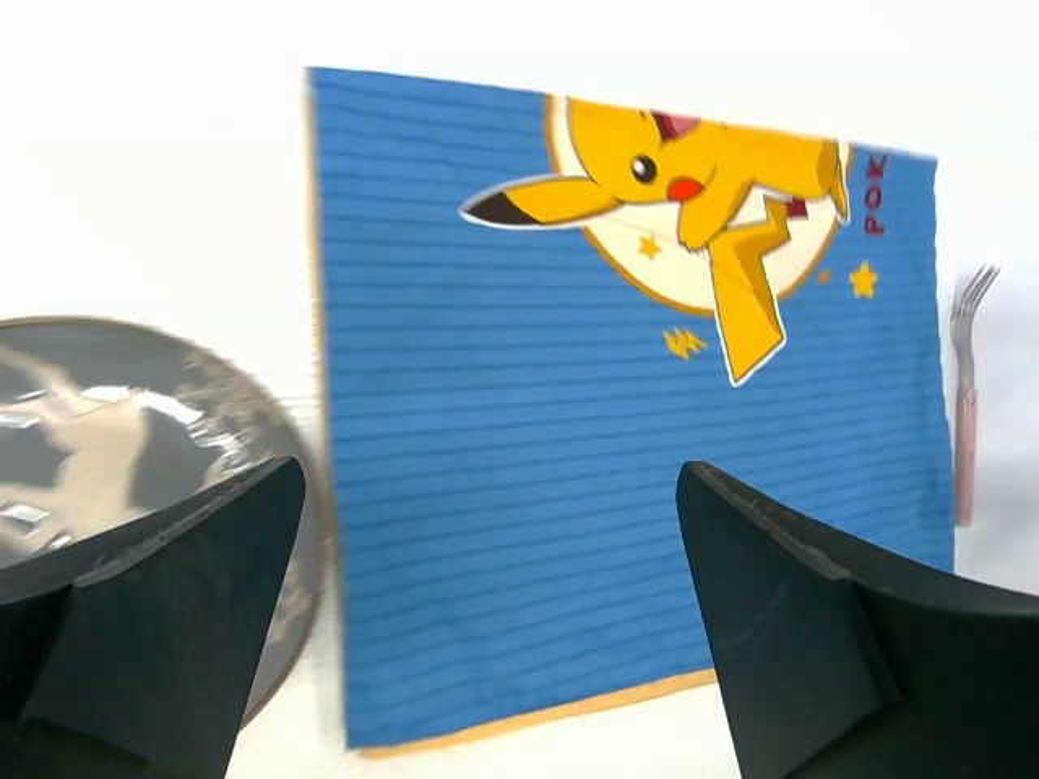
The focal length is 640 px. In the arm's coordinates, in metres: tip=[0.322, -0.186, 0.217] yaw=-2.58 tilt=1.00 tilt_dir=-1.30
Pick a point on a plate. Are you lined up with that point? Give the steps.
Plate: at (114, 422)
Where the gripper would land, going straight down: (348, 450)
Offset right in the picture ≈ -0.107 m
Offset up in the picture ≈ 0.013 m
Picture right, in the arm's axes = (cos(yaw), sin(yaw)) = (cos(-2.58), sin(-2.58)) = (-0.846, -0.533)
Picture up, in the arm's axes = (-sin(yaw), cos(yaw)) = (0.533, -0.846)
Move = offset right × picture right + offset up × picture up = -0.107 × (-0.846, -0.533) + 0.013 × (0.533, -0.846) = (0.097, 0.046) m
Goal = tip + move = (0.322, -0.186) + (0.097, 0.046) = (0.419, -0.140) m
Distance to move = √(0.097² + 0.046²) = 0.107 m
Lined up (within 0.02 m)? 0.107 ≥ 0.02, so no
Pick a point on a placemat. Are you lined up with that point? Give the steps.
Placemat: at (536, 422)
Where the gripper would land, going straight down: (348, 450)
Offset right in the picture ≈ 0.108 m
Offset up in the picture ≈ 0.015 m
Picture right, in the arm's axes = (cos(yaw), sin(yaw)) = (cos(-2.58), sin(-2.58)) = (-0.846, -0.533)
Picture up, in the arm's axes = (-sin(yaw), cos(yaw)) = (0.533, -0.846)
Move = offset right × picture right + offset up × picture up = 0.108 × (-0.846, -0.533) + 0.015 × (0.533, -0.846) = (-0.083, -0.070) m
Goal = tip + move = (0.322, -0.186) + (-0.083, -0.070) = (0.239, -0.256) m
Distance to move = √((-0.083)² + (-0.070)²) = 0.109 m
Lined up (within 0.02 m)? 0.109 ≥ 0.02, so no
